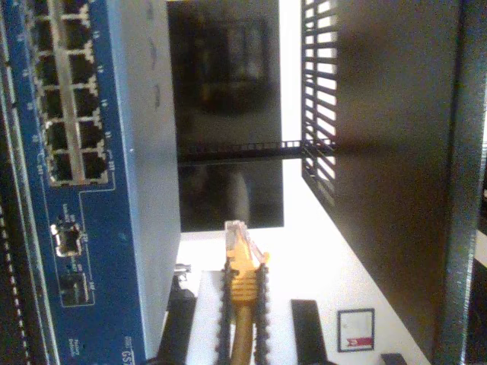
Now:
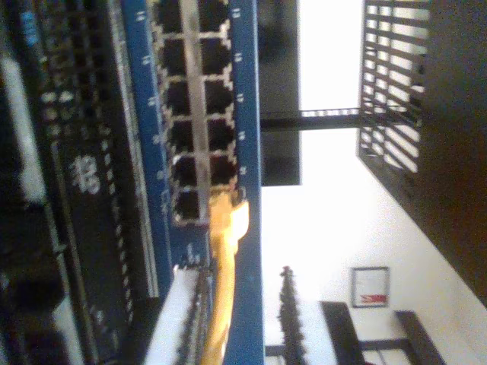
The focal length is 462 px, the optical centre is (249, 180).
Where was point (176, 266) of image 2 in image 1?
[54, 226]
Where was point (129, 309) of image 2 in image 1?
[8, 260]
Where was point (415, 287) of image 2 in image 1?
[400, 329]
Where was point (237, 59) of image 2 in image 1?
[95, 38]
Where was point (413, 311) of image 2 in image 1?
[399, 353]
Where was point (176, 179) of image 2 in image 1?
[49, 143]
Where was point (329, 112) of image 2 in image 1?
[288, 143]
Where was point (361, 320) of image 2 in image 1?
[346, 362]
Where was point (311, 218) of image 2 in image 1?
[294, 259]
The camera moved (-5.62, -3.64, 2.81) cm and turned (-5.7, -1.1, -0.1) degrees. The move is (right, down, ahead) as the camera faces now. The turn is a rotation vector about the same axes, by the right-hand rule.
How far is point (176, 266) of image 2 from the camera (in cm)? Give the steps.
Match in image 1: (54, 226)
Lens distortion: small
Without the rotation = (54, 226) rotated by (5.7, 1.1, 0.1) degrees = (65, 179)
Shift in x = 65 - 176 = -111 px
Pixels from centre = 65 - 249 = -184 px
Depth = (focal length * move right - pixels from centre * move ahead) / shift = (462 * (-5.62) - (-184) * 2.81) / (-111) = (-2596.44 - (-517.04)) / (-111) = -2079.4 / (-111) = 18.7 cm
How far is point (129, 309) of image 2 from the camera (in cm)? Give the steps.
Match in image 1: (8, 260)
Lens distortion: small
Without the rotation = (8, 260) rotated by (5.7, 1.1, 0.1) degrees = (22, 212)
Shift in x = 22 - 129 = -107 px
Pixels from centre = 22 - 249 = -227 px
Depth = (focal length * move right - pixels from centre * move ahead) / shift = (462 * (-5.62) - (-227) * 2.81) / (-107) = (-2596.44 - (-637.87)) / (-107) = -1958.57 / (-107) = 18.3 cm
